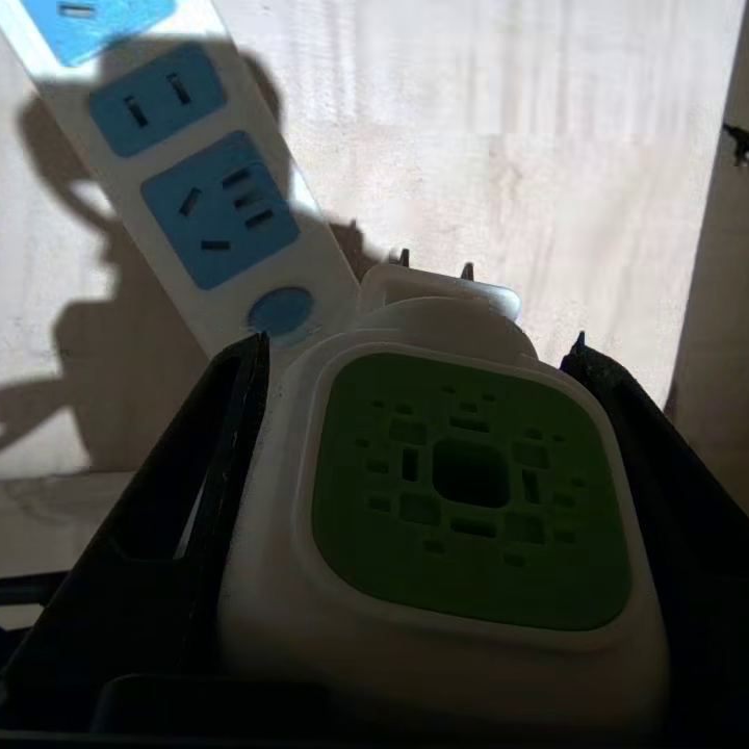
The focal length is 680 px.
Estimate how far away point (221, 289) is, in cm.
20.1
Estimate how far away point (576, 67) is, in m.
0.235
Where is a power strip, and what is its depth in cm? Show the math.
Pixel: (131, 60)
Opposite edges: (109, 198), (265, 104)
Span in the image = √((265 - 109)² + (198 - 104)²) = 182 px
Actual span ≈ 5.1 cm
Distance = focal length · actual span / span in the image = 680 · 5.1 / 182 = 19.1 cm
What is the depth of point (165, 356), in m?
0.232
